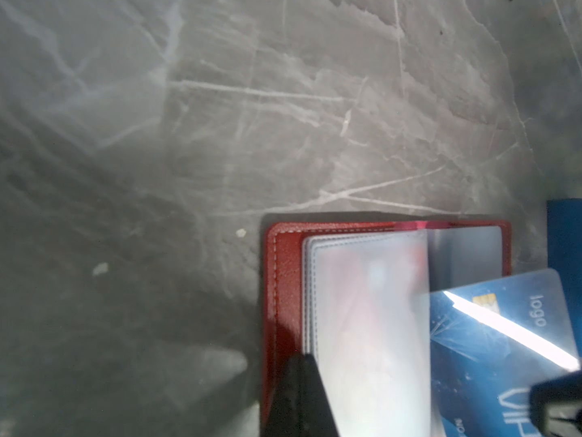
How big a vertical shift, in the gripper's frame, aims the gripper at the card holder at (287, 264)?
up: 0.031 metres
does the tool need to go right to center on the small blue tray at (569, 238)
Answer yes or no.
yes
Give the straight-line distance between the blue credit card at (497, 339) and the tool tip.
approximately 0.088 metres
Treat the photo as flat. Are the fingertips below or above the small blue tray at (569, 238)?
below
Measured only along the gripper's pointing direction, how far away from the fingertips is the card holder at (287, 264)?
approximately 0.016 metres
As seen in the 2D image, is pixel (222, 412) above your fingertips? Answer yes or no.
no
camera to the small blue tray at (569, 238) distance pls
approximately 0.197 metres
